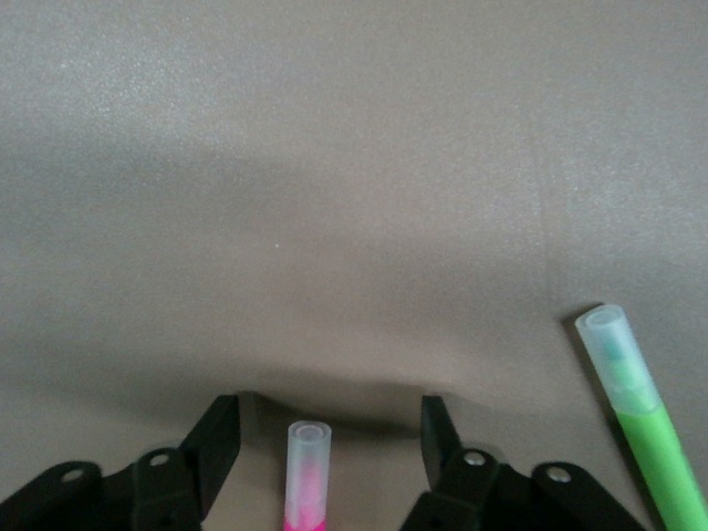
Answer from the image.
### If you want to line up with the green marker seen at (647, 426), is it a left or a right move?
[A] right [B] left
[A] right

